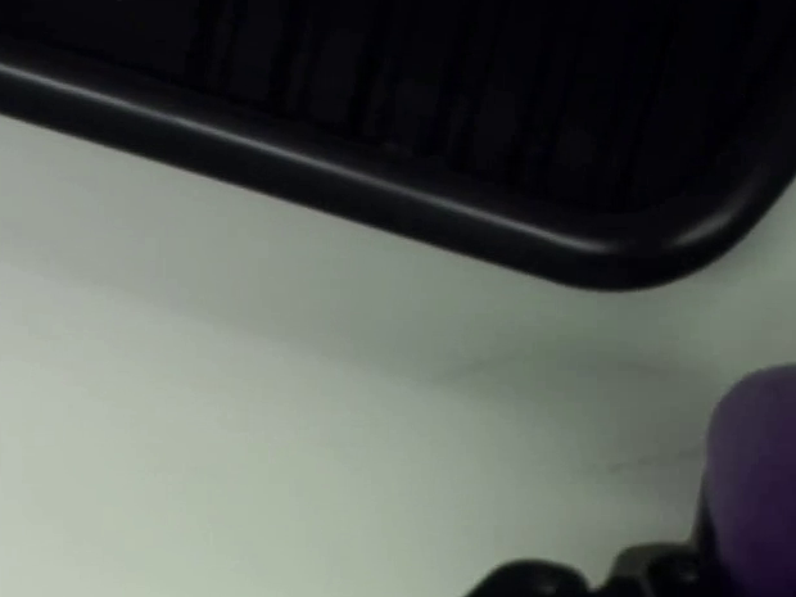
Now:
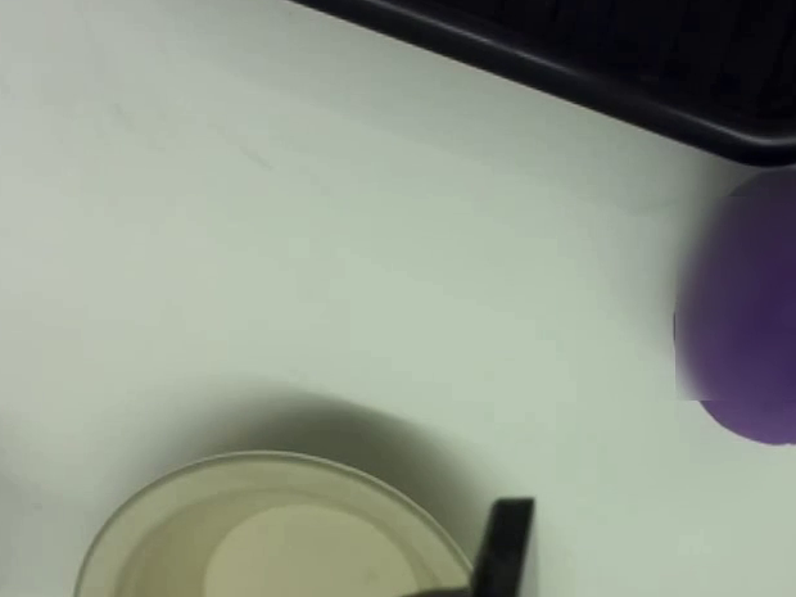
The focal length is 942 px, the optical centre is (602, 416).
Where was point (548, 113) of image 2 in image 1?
[272, 231]
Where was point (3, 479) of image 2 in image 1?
out of view
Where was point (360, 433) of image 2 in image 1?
out of view
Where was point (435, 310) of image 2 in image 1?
[106, 553]
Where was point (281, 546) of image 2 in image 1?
out of view
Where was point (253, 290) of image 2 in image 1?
out of view
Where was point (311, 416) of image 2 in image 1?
out of view
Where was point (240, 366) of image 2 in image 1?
out of view
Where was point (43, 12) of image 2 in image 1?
out of view
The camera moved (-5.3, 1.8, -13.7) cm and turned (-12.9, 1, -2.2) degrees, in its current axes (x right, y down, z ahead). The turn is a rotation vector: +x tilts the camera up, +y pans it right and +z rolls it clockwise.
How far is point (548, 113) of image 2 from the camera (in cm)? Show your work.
Match in image 1: (272, 231)
Lens distortion: small
Without the rotation = (272, 231) rotated by (12.9, -1, 2.2) degrees = (240, -20)
Disparity in x = 240 - 548 = -308 px
Pixels from centre = 240 - 602 = -362 px
Depth = (focal length * move right - pixels from centre * move ahead) / disparity = (942 * (-5.3) - (-362) * (-13.7)) / (-308) = (-4992.6 - 4959.4) / (-308) = -9952 / (-308) = 32.3 cm
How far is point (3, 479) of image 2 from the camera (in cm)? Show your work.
Match in image 1: out of view, so can't triangulate
Depth by eye: about 36.9 cm
